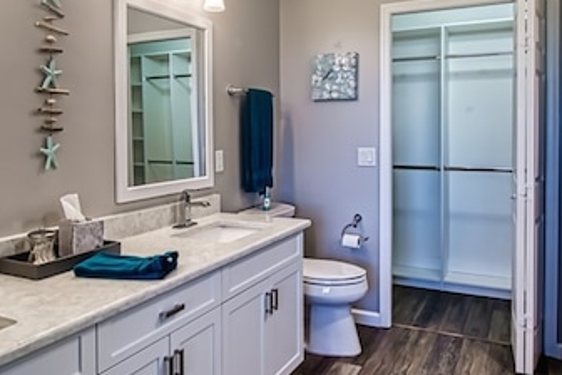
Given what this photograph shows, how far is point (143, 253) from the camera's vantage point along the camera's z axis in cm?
194

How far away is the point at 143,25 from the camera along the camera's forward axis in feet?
7.31

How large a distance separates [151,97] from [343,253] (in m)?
1.82

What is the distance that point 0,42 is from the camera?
1.61 meters

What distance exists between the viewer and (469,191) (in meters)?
3.99

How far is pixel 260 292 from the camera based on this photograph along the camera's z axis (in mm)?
2208

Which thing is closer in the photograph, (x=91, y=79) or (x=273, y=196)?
(x=91, y=79)

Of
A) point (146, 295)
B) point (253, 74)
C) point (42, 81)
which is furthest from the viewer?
point (253, 74)

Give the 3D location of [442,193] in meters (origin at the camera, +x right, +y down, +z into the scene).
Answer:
(1.34, 0.03, 4.05)

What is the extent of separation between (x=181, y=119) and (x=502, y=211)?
8.92 ft

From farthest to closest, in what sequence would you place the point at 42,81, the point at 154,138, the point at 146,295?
the point at 154,138 > the point at 42,81 > the point at 146,295

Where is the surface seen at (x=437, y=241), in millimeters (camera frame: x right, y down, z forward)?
(1317, 442, 4134)

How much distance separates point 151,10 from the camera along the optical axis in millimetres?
2254

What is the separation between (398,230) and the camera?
4290 millimetres

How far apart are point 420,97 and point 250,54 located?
1.68m

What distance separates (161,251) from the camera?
77.4 inches

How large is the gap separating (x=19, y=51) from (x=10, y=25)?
0.29 ft

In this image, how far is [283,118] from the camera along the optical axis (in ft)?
11.6

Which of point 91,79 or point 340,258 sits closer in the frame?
point 91,79

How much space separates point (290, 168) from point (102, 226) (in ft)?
6.16

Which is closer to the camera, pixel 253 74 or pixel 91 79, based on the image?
pixel 91 79

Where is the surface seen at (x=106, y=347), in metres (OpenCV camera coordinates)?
(-0.48, 0.44, 1.38)

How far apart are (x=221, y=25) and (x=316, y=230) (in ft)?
5.22
